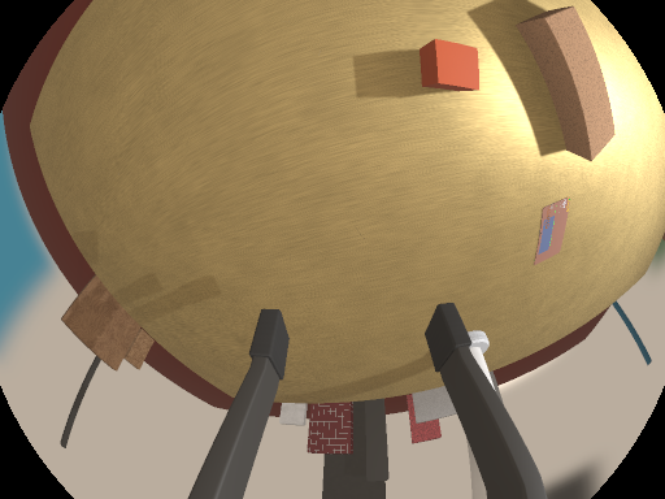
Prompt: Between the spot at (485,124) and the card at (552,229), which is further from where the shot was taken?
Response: The card at (552,229)

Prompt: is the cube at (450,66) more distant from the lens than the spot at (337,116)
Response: No

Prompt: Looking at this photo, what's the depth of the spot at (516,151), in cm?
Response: 13 centimeters

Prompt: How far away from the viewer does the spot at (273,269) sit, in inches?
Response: 9 inches

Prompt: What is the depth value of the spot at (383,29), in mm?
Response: 95 millimeters

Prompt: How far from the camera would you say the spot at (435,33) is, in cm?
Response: 9 centimeters

